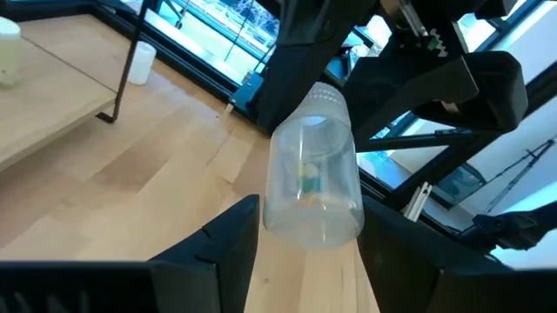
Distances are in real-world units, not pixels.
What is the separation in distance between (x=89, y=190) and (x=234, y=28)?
8.944ft

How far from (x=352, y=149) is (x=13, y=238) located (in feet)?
0.95

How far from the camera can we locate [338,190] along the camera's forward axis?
0.292 ft

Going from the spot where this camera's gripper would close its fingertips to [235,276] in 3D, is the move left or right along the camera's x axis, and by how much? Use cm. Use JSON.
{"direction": "left", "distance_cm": 2.2}

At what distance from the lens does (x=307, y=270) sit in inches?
15.43

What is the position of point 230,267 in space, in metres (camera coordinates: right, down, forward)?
(-0.012, 0.025, 0.066)

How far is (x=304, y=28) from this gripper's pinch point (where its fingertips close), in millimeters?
71

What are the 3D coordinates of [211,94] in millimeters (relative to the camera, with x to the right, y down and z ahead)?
(-141, -131, 566)

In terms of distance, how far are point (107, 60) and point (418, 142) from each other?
1.908 feet

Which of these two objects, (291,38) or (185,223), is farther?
(185,223)

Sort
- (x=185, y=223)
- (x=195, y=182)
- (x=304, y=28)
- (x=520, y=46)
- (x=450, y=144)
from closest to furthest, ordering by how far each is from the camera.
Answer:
(x=304, y=28) < (x=185, y=223) < (x=195, y=182) < (x=450, y=144) < (x=520, y=46)

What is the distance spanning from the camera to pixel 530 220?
2.035 ft

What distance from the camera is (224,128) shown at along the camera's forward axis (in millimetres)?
511

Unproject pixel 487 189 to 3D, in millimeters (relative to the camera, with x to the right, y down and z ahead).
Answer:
(2371, 343, 3200)

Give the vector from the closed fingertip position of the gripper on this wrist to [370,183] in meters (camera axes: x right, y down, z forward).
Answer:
(0.200, 0.039, 0.554)

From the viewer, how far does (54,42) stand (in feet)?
1.35

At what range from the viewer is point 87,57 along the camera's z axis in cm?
42.9

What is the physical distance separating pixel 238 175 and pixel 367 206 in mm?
368

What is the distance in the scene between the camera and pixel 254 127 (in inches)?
22.50

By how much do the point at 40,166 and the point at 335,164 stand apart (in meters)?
0.33

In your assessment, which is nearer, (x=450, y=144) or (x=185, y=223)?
(x=185, y=223)

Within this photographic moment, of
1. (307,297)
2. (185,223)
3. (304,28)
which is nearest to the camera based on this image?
(304,28)

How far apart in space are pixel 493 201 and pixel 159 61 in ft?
12.65

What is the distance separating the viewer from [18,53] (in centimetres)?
25.7

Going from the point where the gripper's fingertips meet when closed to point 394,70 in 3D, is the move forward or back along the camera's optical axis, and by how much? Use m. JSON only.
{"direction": "forward", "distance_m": 0.031}

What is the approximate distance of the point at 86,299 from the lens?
3.6cm

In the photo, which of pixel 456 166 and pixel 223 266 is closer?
pixel 223 266
